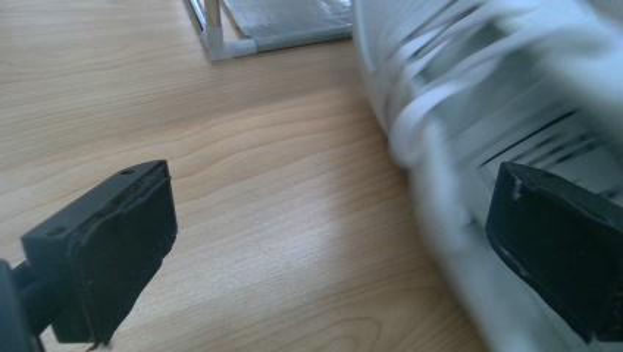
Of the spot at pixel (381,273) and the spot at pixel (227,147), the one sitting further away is the spot at pixel (227,147).
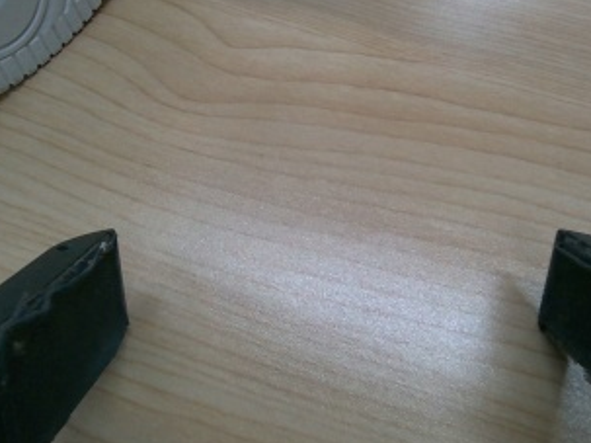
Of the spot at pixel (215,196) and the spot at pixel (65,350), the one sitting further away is the spot at pixel (215,196).
